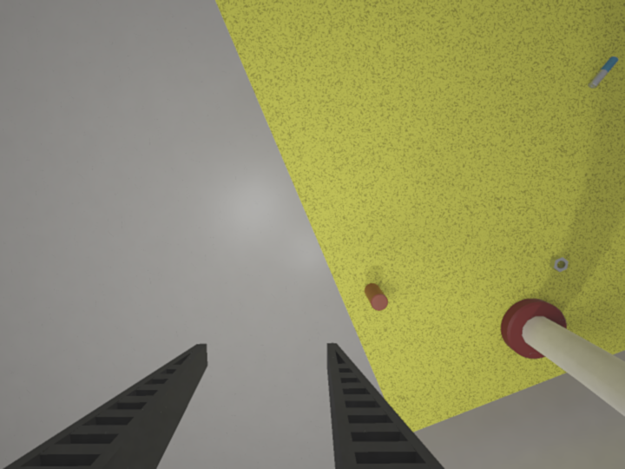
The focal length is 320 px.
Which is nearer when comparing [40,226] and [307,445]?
[40,226]

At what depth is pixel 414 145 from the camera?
46.1 centimetres

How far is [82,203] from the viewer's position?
1.319m

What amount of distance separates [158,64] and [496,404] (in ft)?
4.945

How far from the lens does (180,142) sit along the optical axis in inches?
50.85

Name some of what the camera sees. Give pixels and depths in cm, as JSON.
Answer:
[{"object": "nut", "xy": [562, 265], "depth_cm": 48.3}, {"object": "cylinder", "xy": [376, 297], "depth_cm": 43.4}, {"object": "battery", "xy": [602, 72], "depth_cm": 44.1}]

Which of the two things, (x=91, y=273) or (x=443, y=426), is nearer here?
(x=443, y=426)

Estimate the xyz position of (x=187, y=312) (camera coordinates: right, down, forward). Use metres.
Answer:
(-0.538, 0.333, 1.386)

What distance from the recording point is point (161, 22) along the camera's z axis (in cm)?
123.1

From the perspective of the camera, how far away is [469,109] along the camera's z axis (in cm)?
45.6

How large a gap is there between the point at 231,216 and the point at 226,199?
0.073 metres

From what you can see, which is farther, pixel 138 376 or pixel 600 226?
pixel 138 376

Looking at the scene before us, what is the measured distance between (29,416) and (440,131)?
199.3cm

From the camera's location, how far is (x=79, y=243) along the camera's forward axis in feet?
4.400

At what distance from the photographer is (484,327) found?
1.638 ft

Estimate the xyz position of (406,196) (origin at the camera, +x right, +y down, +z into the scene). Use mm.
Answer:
(137, -55, 471)

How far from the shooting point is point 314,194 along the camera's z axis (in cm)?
46.9

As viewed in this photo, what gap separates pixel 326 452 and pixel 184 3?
1.966 metres
